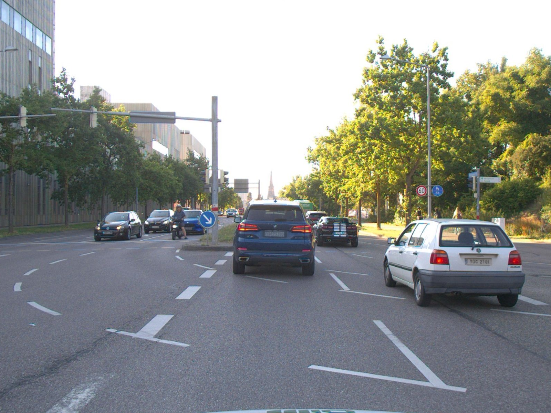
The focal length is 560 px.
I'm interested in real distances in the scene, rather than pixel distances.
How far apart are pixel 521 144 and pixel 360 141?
1397cm

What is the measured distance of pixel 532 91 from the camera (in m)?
47.5

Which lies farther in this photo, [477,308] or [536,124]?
[536,124]

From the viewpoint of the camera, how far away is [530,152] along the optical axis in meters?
41.2

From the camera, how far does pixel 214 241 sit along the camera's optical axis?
24.3 metres

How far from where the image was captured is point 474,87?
57872mm

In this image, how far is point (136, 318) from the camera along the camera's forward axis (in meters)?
7.96

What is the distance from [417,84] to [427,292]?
2576cm

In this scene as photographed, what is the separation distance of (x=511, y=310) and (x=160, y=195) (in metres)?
74.1

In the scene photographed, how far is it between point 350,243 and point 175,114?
34.6 ft

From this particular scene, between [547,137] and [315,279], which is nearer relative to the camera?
[315,279]

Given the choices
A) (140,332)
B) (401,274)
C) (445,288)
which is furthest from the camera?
(401,274)

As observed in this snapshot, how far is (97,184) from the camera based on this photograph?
173 feet

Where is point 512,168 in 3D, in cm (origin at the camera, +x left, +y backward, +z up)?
(-1970, -4598, 299)

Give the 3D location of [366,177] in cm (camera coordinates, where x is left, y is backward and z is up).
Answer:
(-751, -4569, 227)

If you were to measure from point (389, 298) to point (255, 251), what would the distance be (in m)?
3.42

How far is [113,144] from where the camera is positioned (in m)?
54.3

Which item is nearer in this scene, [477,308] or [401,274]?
[477,308]

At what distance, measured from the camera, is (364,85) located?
37856 millimetres

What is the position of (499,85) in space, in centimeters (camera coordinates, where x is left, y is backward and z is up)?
(-1972, -4858, 1014)

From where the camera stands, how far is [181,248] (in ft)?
71.4

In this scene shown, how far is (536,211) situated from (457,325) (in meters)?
33.6

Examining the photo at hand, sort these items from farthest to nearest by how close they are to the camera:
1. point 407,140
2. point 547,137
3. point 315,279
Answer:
point 547,137, point 407,140, point 315,279
